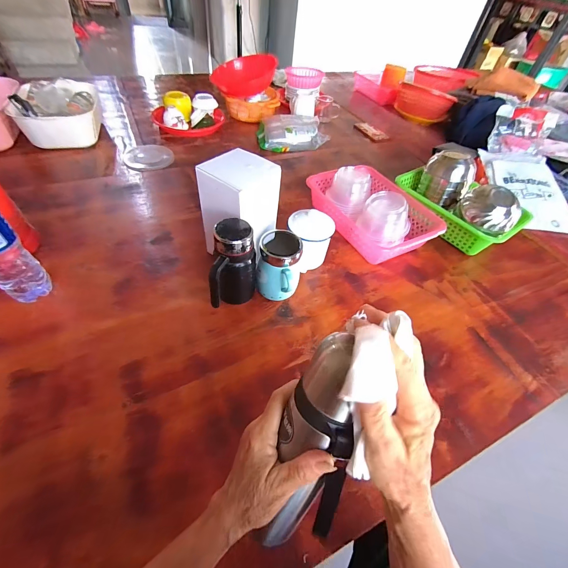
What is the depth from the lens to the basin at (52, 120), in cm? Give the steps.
Edge pixels: (6, 114), (102, 114)
Actual size across the line of sight ≈ 30.7 cm
Apparent size = 102 - 6 = 96 px
Focal length ≈ 290 px
Depth = focal length * actual size / apparent size = 290 * 30.7 / 96 = 92.7 cm
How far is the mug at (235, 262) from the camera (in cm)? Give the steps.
Edge pixels: (231, 218), (232, 304)
Actual size across the line of sight ≈ 15.2 cm
Apparent size = sqrt((232 - 231)^2 + (304 - 218)^2) = 86 px
Depth = focal length * actual size / apparent size = 290 * 15.2 / 86 = 51.3 cm
